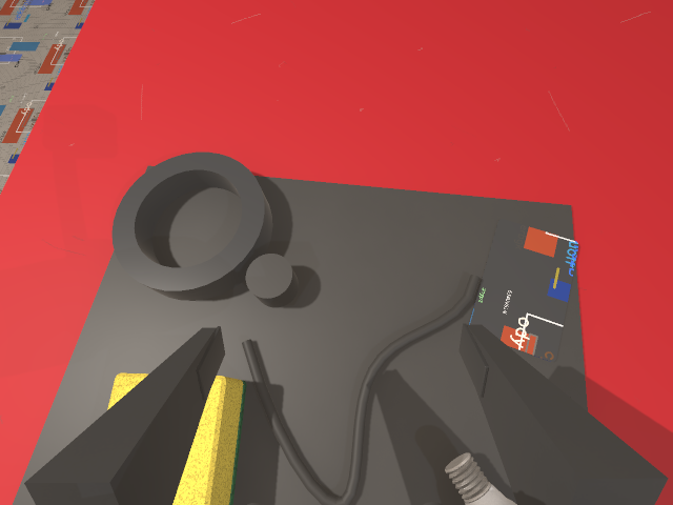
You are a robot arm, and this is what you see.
Input: To get the roll of tape at 165,192 straight ahead of the gripper, up or down in its camera view?
Output: Up
Input: How far to go forward till I'm level with the card at 526,288?
Output: About 4 inches
Input: am I lined up on the card at 526,288 to within 2 inches
(yes/no)
Output: No
Input: How far forward along the approach axis does pixel 25,260 sit relative to the gripper's fingertips?
Output: About 5 inches
